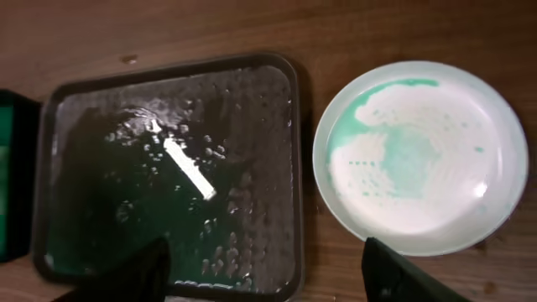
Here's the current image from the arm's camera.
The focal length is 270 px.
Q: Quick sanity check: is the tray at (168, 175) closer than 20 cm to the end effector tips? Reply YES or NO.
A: NO
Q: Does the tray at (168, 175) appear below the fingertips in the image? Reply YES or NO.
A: NO
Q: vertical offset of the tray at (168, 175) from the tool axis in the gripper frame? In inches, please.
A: 4 in down
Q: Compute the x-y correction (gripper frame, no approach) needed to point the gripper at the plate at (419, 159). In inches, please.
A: 6 in right, 2 in down
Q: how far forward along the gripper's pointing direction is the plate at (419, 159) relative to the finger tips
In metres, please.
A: roughly 0.18 m
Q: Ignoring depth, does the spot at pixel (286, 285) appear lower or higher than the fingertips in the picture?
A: lower
